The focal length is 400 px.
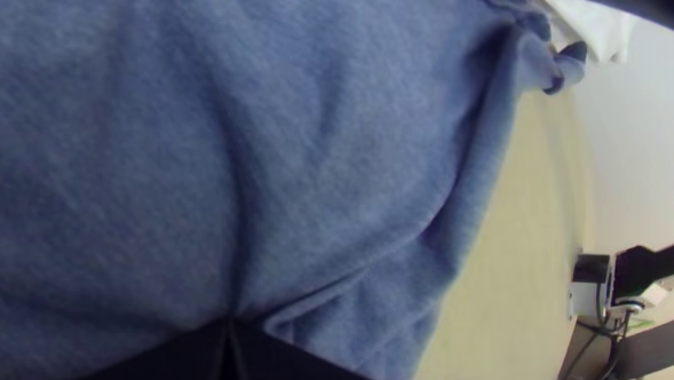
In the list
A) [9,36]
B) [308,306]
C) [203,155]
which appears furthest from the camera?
[308,306]

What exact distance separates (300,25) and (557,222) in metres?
0.38

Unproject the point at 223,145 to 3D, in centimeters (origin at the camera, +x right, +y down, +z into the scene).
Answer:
(-3.1, -1.2, 10.5)

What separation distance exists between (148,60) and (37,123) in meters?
0.03

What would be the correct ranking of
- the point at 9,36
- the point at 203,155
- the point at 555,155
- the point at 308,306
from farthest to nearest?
the point at 555,155 > the point at 308,306 > the point at 203,155 > the point at 9,36

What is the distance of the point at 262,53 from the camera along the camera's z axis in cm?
11.5

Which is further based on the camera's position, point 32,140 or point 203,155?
point 203,155

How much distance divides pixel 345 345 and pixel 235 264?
0.06 meters

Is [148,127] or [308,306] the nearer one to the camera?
[148,127]

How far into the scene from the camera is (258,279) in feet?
0.35

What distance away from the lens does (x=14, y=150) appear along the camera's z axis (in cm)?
6.7

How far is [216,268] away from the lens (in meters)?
0.10

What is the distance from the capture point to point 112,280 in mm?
82

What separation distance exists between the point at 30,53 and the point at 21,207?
0.04 m

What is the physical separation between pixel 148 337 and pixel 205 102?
0.07 m

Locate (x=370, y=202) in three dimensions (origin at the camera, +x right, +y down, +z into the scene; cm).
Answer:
(1.2, 0.4, 13.8)

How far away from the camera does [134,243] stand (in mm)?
87

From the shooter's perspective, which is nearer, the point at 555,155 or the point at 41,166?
the point at 41,166

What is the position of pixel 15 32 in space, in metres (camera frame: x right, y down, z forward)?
(-0.073, -0.042, 0.066)

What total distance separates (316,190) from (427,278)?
75 mm

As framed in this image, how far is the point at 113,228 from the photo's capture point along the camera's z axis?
0.08m

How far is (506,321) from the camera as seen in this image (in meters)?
0.27

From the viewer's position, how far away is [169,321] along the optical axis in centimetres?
9.0
